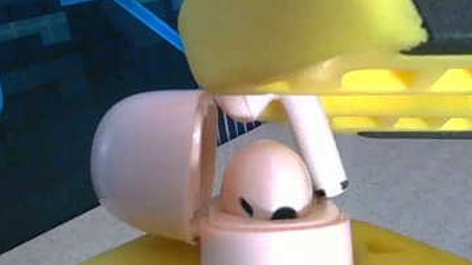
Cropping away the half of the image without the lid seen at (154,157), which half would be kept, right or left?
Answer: Left
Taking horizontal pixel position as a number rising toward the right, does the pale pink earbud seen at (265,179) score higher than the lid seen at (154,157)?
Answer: Yes
